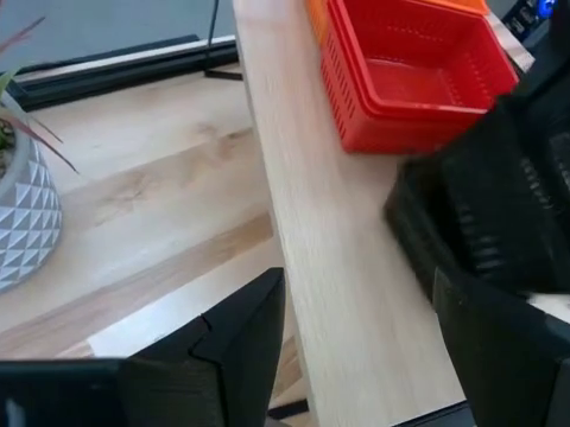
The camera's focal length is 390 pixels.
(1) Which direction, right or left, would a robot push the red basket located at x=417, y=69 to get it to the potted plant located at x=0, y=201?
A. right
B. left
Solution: B
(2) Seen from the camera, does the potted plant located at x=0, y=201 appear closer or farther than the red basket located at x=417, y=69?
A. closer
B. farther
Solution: A
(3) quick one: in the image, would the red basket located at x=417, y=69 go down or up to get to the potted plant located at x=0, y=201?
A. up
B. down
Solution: B
